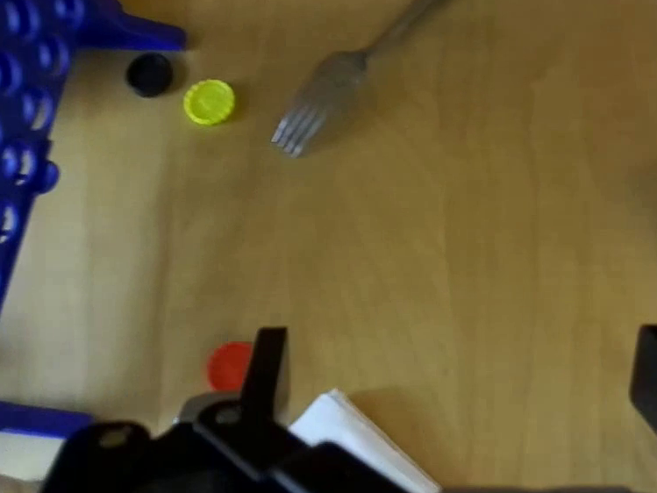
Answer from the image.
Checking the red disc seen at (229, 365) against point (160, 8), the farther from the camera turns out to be point (160, 8).
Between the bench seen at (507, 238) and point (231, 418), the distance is 29 centimetres.
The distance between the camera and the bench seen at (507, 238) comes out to 38 centimetres.
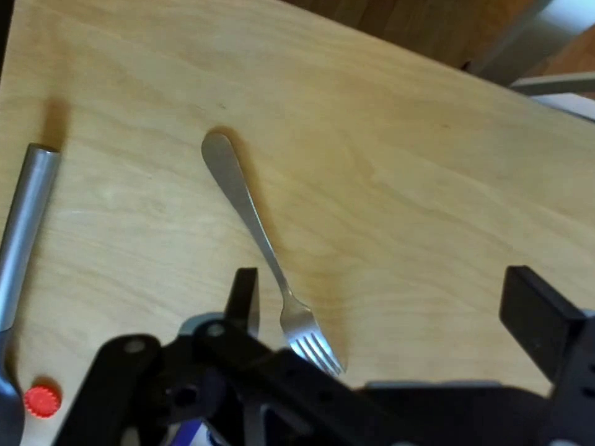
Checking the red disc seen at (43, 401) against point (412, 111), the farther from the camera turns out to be the red disc seen at (43, 401).
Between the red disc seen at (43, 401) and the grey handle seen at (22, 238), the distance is 16 centimetres.
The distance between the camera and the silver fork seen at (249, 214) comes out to 34 centimetres.
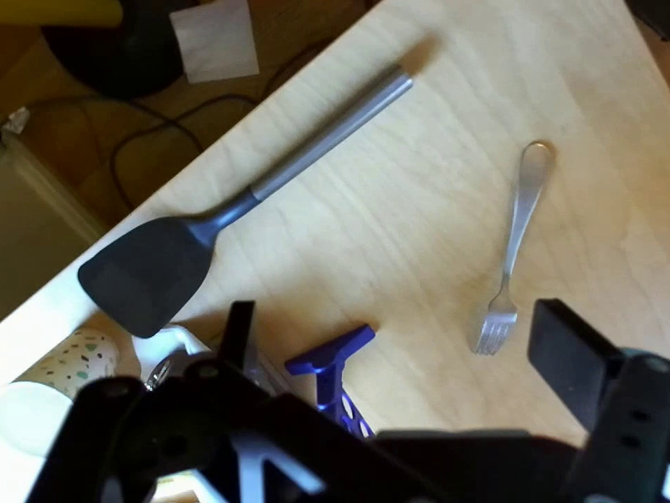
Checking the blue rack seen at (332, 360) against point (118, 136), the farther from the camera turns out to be point (118, 136).
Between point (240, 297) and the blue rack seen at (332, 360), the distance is 11 centimetres.
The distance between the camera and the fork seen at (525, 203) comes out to 46 centimetres.
